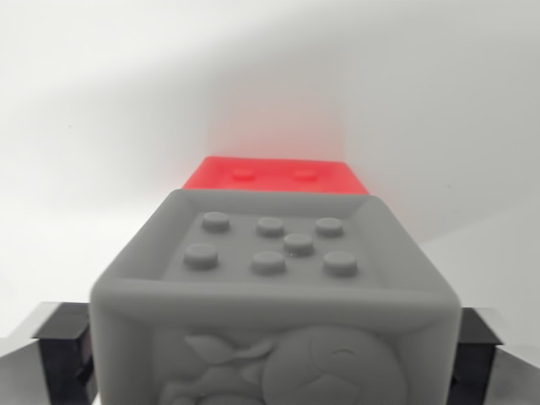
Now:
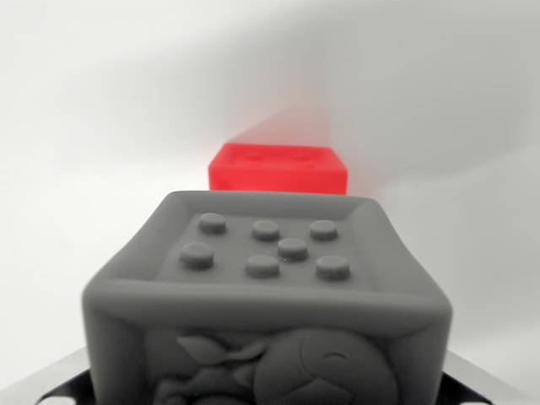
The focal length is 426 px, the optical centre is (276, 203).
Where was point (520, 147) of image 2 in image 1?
out of view
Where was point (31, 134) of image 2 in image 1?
out of view
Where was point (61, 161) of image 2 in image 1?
out of view
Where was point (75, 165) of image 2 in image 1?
[18, 187]
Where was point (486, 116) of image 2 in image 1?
out of view
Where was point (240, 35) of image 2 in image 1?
[223, 18]
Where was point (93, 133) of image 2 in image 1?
[38, 147]
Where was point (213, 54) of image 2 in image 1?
[190, 44]
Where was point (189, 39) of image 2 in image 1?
[157, 24]
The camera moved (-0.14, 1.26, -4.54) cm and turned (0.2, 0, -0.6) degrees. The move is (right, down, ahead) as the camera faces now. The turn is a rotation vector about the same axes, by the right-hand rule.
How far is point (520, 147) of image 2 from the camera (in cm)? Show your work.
Same point in image 1: out of view, so can't triangulate
Depth: about 21.3 cm
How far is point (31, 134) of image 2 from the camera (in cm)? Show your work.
Same point in image 1: out of view, so can't triangulate
Depth: about 21.4 cm
